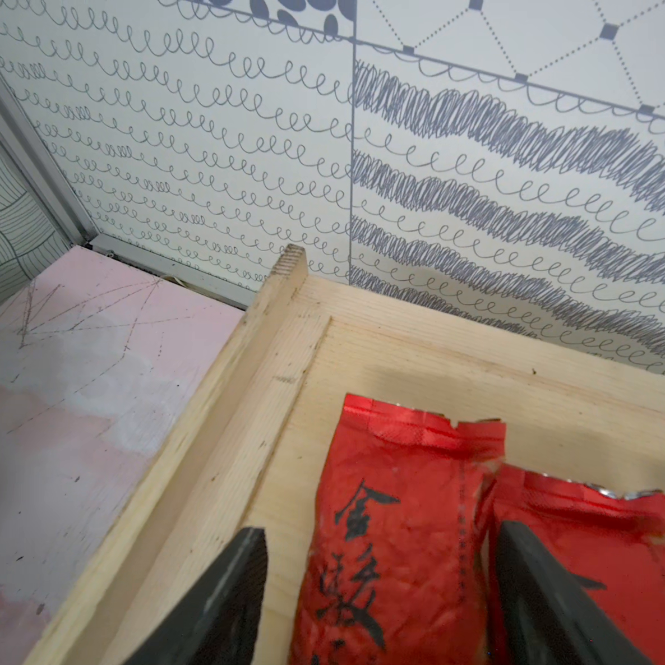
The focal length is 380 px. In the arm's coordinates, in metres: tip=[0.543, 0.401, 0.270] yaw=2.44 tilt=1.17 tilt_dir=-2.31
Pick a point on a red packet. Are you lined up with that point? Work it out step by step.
Red packet: at (392, 604)
Going straight down, the gripper lands at: (379, 544)
Gap right in the image ≈ 0.003 m
Gap up in the image ≈ -0.012 m
Image right, in the arm's axes = (cos(yaw), sin(yaw)) = (cos(2.44), sin(2.44)) = (-0.764, 0.645)
Image up, in the arm's axes = (-sin(yaw), cos(yaw)) = (-0.645, -0.764)
Move = gap right × image right + gap up × image up = 0.003 × (-0.764, 0.645) + (-0.012) × (-0.645, -0.764) = (0.005, 0.011) m
New position = tip + move = (0.543, 0.401) + (0.005, 0.011) = (0.548, 0.412) m
Length of the move = √(0.005² + 0.011²) = 0.012 m
Lined up (within 0.02 m)? 0.012 < 0.02, so yes
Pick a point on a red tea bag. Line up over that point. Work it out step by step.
Red tea bag: at (609, 538)
Going straight down, the gripper lands at: (379, 544)
Gap right in the image ≈ 0.064 m
Gap up in the image ≈ 0.005 m
Image right, in the arm's axes = (cos(yaw), sin(yaw)) = (cos(2.44), sin(2.44)) = (-0.764, 0.645)
Image up, in the arm's axes = (-sin(yaw), cos(yaw)) = (-0.645, -0.764)
Move = gap right × image right + gap up × image up = 0.064 × (-0.764, 0.645) + 0.005 × (-0.645, -0.764) = (-0.052, 0.037) m
New position = tip + move = (0.543, 0.401) + (-0.052, 0.037) = (0.491, 0.438) m
Length of the move = √((-0.052)² + 0.037²) = 0.064 m
Lined up to begin with (within 0.02 m)? 0.064 ≥ 0.02, so no
